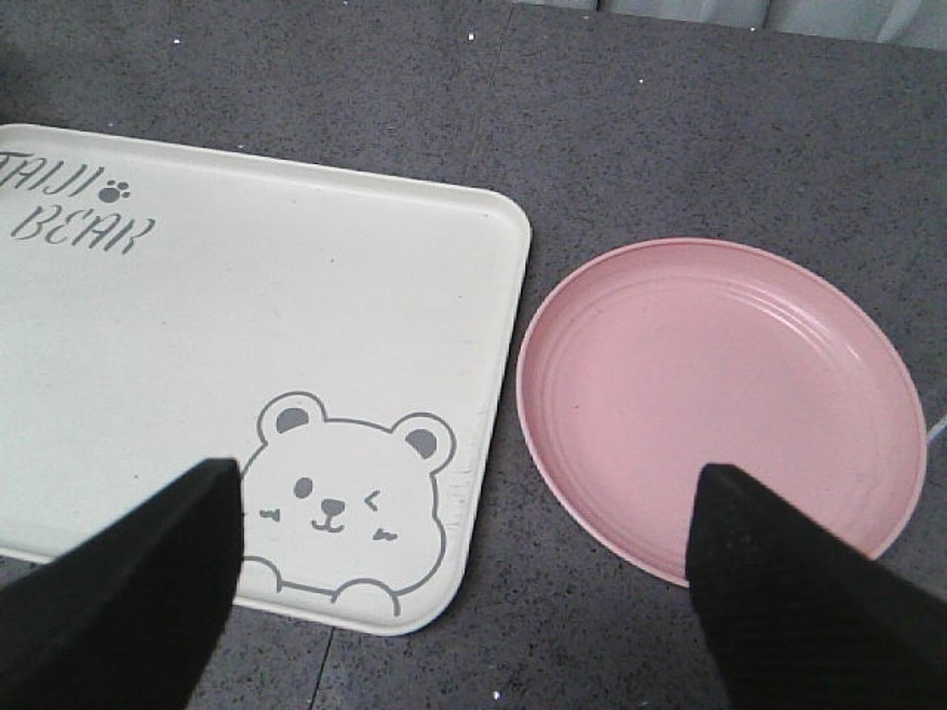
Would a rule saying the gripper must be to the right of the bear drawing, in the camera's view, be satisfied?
Yes
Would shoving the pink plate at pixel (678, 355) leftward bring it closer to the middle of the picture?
Yes
